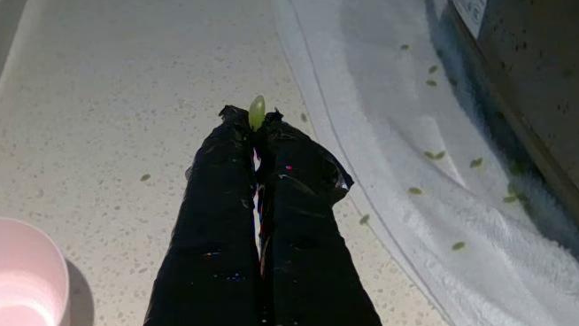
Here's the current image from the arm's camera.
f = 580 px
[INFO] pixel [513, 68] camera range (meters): 0.371
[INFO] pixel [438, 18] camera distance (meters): 0.531
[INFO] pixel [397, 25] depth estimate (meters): 0.524
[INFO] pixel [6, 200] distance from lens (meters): 0.381
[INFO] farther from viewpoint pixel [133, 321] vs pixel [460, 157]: pixel [460, 157]
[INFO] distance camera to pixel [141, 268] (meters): 0.351
